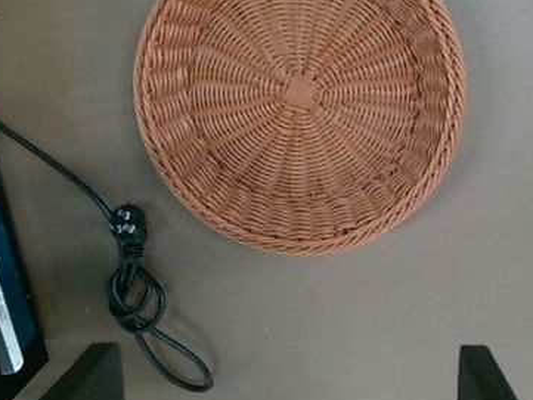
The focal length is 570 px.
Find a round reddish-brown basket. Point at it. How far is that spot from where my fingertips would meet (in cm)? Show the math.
Where the fingertips would meet: at (295, 353), depth ≈ 16.3 cm
Round reddish-brown basket: at (298, 70), depth ≈ 53.5 cm
Ahead = object depth − fingertip depth = 53.5 − 16.3 = 37.2 cm
Right of the fingertips ≈ -2.4 cm
Down from the fingertips ≈ -14.6 cm
Distance = √(ahead² + right² + down²) = √(37.2² + (-2.4)² + (-14.6)²) = 40.0 cm
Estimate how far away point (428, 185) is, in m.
0.517
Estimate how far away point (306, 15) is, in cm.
52.4
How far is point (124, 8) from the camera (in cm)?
54.2
